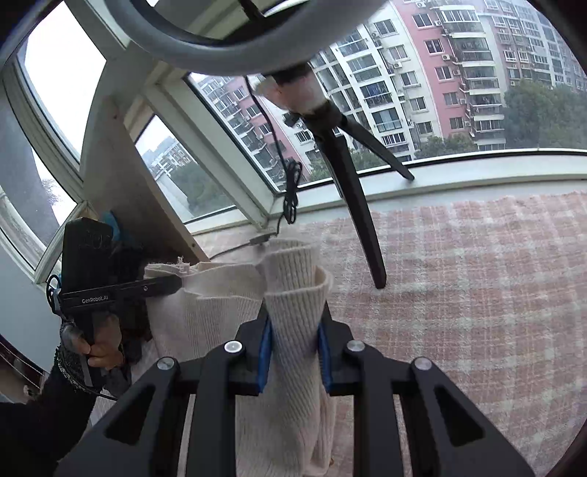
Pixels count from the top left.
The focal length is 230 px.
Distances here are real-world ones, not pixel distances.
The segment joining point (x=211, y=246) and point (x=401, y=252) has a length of 39.7 centimeters.
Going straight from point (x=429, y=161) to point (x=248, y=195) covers 32.7 centimeters.
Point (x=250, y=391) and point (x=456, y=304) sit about 19.1 centimeters from each other.
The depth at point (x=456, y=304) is 16.3 centimeters.
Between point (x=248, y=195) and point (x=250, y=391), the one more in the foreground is point (x=250, y=391).
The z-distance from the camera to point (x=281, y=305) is 9.2 centimeters.
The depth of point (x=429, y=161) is 27.5 centimeters.
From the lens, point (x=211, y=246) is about 48.4 centimeters away.
